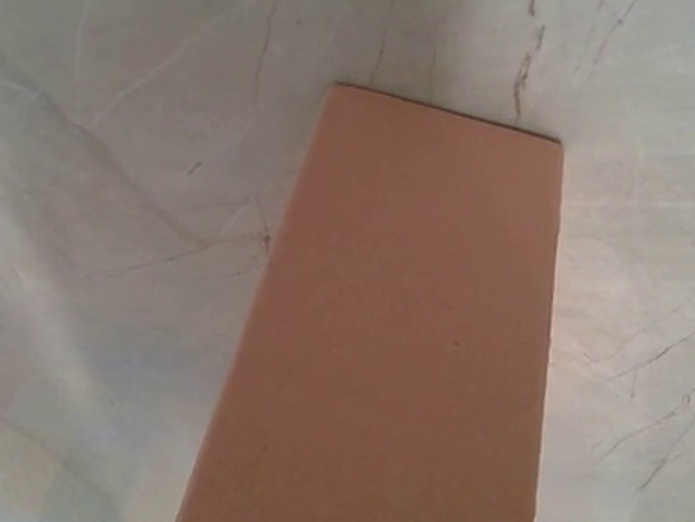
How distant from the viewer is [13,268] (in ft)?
0.63

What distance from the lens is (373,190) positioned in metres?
0.11

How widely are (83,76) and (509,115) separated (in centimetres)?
7.6

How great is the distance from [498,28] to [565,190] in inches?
1.39

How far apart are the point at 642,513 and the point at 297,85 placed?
0.19 m

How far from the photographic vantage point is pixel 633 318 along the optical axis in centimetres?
15.6

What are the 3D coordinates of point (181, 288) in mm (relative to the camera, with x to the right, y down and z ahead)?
(-42, 7, 183)

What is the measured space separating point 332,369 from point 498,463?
0.02 metres

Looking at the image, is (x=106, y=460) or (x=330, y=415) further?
(x=106, y=460)

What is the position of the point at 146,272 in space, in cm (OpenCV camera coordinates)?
(-5.1, 0.3, 18.1)

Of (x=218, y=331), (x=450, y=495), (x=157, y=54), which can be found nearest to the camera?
(x=450, y=495)

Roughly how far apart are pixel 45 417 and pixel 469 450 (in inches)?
9.49

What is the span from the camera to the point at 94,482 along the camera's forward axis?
342 millimetres

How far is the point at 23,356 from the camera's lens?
240 millimetres

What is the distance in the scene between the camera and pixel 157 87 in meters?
0.13

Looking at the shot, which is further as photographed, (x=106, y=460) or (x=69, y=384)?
(x=106, y=460)

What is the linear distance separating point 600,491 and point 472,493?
16.5cm

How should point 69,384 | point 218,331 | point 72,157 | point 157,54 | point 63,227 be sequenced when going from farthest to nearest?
point 69,384, point 218,331, point 63,227, point 72,157, point 157,54

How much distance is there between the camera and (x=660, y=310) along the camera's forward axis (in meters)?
0.15

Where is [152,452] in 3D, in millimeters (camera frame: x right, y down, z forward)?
(-80, 79, 289)

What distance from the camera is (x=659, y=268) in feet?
0.47

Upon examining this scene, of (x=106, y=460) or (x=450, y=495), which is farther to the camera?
(x=106, y=460)

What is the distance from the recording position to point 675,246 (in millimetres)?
137
